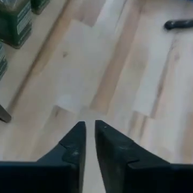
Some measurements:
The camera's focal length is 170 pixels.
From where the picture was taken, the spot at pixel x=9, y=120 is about 9.7 inches away.
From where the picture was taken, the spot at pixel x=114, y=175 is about 2.8 inches away.
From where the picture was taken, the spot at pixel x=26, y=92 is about 10.7 inches away.
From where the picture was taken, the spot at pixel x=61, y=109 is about 11.1 inches away.
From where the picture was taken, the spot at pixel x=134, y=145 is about 2.9 inches away.
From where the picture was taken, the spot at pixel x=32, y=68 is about 11.3 inches away.
